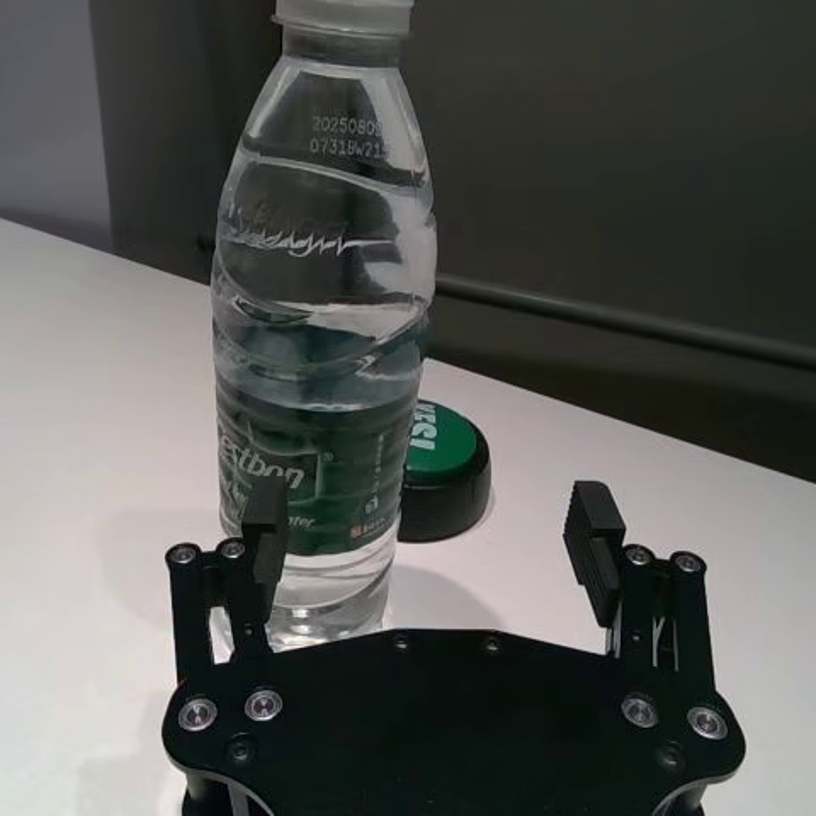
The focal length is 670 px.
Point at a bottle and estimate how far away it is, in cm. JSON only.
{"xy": [325, 250], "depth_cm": 13.9}
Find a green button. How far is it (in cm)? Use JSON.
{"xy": [442, 437], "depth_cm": 31.9}
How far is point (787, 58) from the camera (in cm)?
68.4
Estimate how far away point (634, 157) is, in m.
0.778
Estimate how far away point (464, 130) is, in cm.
82.6
